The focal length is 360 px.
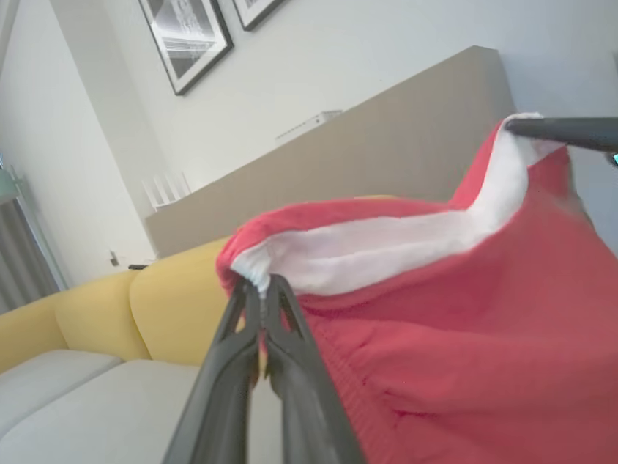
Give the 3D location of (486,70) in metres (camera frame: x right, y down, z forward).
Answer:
(0.367, -0.337, 0.813)

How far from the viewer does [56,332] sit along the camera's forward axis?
2.114m

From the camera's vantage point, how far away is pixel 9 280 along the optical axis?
2655 mm

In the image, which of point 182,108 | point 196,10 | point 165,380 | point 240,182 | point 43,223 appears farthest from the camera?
point 43,223

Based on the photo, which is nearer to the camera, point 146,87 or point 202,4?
point 202,4

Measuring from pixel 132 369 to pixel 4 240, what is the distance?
8.324ft

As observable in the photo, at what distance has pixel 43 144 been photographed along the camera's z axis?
2.141 meters

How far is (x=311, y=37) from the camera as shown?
4.083 ft

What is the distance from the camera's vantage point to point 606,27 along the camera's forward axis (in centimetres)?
85.0

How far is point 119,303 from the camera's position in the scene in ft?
4.663

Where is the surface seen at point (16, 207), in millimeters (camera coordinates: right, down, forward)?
(-2573, -228, 2832)

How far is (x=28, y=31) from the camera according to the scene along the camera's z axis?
71.19 inches

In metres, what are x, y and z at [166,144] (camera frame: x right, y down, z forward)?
(-0.749, -0.465, 1.836)

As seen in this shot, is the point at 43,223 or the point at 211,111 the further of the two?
the point at 43,223

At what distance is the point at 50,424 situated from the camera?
0.894m

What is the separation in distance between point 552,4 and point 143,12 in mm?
1579

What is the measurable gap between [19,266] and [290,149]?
9.778 ft

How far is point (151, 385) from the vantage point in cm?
96.5

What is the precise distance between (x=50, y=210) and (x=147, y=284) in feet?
5.822

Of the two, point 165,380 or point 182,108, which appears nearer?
point 165,380

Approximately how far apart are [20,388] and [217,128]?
4.815 ft

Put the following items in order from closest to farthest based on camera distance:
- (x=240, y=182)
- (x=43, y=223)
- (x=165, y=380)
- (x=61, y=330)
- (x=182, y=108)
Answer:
(x=165, y=380), (x=240, y=182), (x=182, y=108), (x=61, y=330), (x=43, y=223)

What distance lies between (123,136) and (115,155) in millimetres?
115
